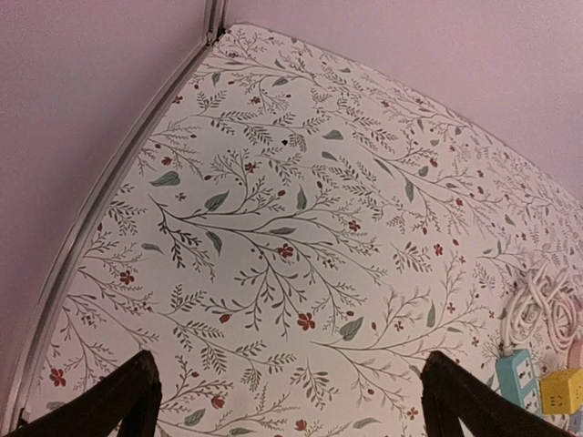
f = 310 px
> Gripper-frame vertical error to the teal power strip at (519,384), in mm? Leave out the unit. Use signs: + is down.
238
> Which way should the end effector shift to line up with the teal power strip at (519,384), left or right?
right
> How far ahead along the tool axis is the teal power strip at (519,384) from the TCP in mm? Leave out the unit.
106
